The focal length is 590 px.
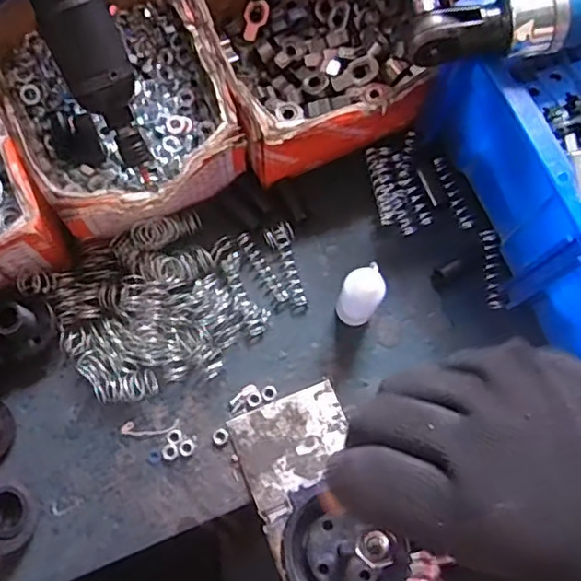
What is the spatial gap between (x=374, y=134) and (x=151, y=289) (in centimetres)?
19.2

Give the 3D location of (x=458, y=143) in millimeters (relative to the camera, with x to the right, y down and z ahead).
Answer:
(117, -104, 429)

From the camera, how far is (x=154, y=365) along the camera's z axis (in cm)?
38.9

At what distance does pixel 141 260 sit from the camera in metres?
0.39

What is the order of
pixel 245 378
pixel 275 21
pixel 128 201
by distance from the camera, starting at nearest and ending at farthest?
1. pixel 128 201
2. pixel 245 378
3. pixel 275 21

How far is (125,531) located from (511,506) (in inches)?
11.11

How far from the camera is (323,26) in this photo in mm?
452

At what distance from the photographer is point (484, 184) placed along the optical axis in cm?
42.8

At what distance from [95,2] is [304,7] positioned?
17.3 cm

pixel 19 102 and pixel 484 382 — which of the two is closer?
pixel 484 382

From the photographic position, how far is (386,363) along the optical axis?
1.342ft

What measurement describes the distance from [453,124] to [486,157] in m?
0.03

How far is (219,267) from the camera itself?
0.41 metres

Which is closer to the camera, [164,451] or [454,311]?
[164,451]

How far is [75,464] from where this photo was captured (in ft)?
1.25

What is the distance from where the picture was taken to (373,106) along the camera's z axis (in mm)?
381

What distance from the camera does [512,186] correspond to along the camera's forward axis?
1.292ft

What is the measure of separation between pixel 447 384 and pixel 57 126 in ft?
1.08

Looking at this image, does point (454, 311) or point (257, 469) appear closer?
point (257, 469)

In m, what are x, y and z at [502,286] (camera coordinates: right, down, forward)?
(0.144, -0.002, 0.418)

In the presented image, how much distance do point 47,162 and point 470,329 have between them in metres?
0.31

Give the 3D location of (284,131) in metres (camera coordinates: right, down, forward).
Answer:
(-0.005, -0.098, 0.370)

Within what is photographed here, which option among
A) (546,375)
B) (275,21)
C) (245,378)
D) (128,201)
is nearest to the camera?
(546,375)
